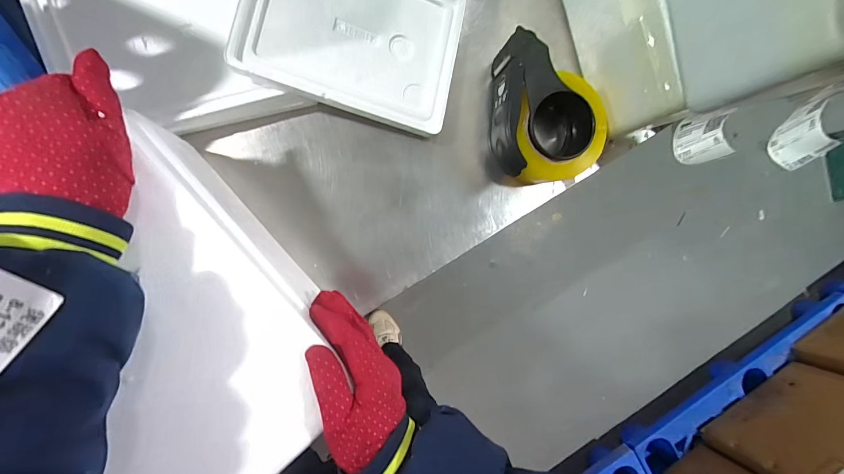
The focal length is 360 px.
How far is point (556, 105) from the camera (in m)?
0.406
